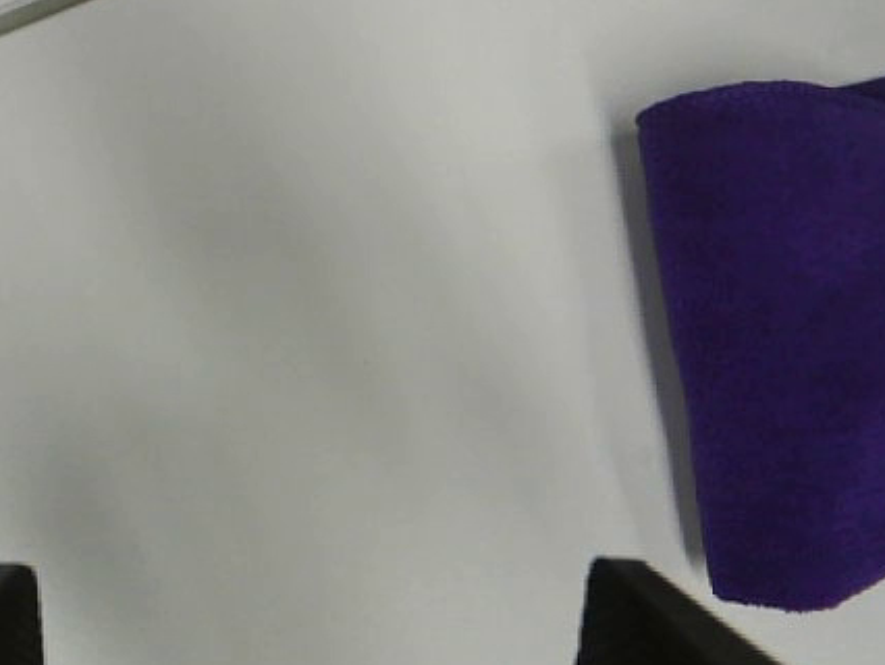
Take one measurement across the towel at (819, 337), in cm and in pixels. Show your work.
Actual size ≈ 13.3 cm
Endpoints: (793, 81), (846, 600)
Apparent size = √((846 − 793)² + (600 − 81)²) = 522 px
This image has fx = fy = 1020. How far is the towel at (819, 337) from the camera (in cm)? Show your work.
Depth = focal length × actual size / apparent size = 1020 × 13.3 / 522 = 26.0 cm
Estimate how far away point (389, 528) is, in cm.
26.3
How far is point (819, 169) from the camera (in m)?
0.26
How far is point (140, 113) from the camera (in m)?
0.27
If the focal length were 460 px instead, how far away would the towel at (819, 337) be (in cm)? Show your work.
Depth = focal length × actual size / apparent size = 460 × 13.3 / 522 = 11.7 cm
